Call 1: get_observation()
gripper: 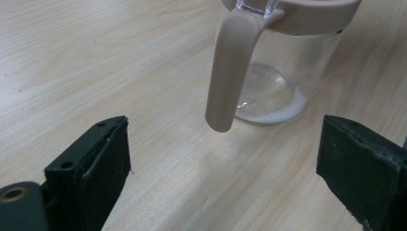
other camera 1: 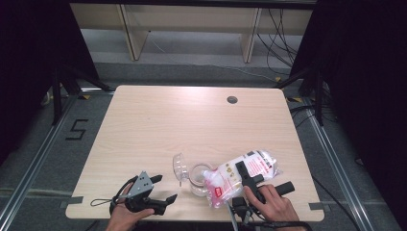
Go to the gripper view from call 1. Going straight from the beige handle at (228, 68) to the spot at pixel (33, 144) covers 13.4 cm.
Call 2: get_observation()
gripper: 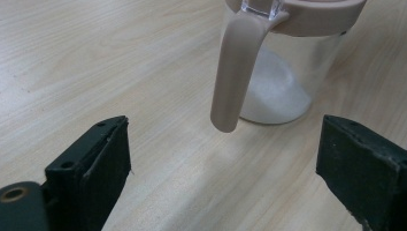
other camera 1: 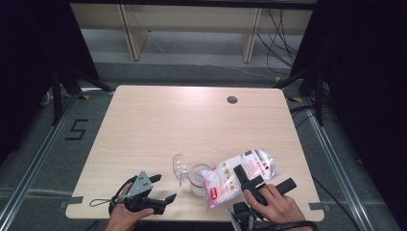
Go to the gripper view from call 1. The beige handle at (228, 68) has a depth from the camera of 11.9 cm.
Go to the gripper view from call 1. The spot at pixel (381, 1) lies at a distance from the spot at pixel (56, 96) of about 42.9 cm.
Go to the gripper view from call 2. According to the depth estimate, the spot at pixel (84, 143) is 7.2 cm from the camera.
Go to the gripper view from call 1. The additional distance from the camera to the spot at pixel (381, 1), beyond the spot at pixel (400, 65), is 10.2 cm.
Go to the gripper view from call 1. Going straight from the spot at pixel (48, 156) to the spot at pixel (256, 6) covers 14.8 cm.
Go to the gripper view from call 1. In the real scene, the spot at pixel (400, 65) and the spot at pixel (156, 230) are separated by 27.9 cm, point to point.
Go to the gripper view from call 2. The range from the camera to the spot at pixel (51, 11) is 27.3 cm.
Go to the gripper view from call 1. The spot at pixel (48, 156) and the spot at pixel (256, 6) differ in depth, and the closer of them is the spot at pixel (256, 6).
